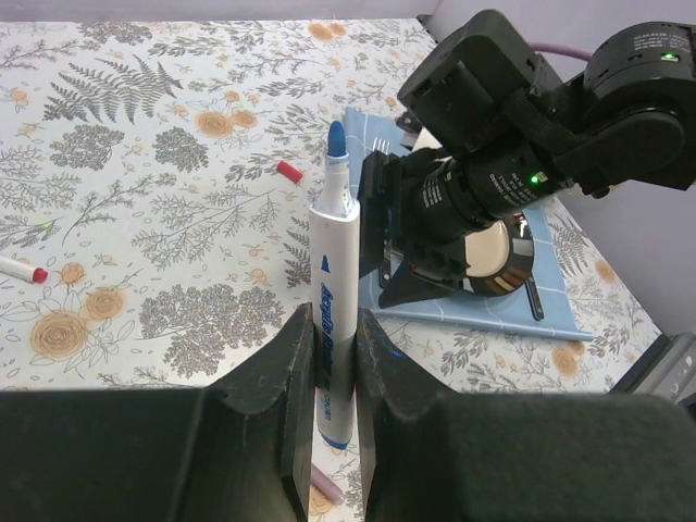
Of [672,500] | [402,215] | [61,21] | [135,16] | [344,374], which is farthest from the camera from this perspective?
[135,16]

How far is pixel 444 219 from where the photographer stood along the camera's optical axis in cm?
31.4

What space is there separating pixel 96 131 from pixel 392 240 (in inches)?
13.41

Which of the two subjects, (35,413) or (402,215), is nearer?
(35,413)

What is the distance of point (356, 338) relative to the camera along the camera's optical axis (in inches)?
4.72

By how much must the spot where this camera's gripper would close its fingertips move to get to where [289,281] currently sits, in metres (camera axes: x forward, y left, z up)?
(0.299, 0.051, 0.001)

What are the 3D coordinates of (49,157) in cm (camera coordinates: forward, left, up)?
(41.0, 28.2, 10.5)

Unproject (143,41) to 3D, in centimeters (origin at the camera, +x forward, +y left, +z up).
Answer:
(52.6, 24.5, 27.8)

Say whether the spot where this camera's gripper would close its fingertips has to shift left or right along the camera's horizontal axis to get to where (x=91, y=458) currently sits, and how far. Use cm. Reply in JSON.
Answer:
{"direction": "left", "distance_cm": 1.7}

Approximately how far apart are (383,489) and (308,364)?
0.036m

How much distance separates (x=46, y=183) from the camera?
39.7 cm

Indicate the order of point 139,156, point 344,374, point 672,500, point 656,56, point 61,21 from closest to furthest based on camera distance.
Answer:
point 672,500
point 344,374
point 656,56
point 139,156
point 61,21

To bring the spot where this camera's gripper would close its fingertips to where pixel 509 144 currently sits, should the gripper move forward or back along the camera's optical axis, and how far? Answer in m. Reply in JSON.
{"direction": "forward", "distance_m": 0.116}

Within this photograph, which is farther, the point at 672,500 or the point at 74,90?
the point at 74,90

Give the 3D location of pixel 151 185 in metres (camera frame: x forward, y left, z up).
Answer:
(0.438, 0.194, 0.082)

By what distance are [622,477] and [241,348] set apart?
0.387m

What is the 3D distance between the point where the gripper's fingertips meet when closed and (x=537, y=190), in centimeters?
18.7

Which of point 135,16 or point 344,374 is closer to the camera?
point 344,374

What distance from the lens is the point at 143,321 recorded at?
373 mm

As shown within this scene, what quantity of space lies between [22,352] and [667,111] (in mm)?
447

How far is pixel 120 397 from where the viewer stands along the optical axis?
3.4 cm

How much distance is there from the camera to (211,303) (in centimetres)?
40.4

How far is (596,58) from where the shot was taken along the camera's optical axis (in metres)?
0.243

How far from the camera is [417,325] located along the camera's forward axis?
19.07 inches

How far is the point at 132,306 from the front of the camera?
37.5 cm

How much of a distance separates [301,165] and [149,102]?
0.616 feet

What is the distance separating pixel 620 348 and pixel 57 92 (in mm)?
779
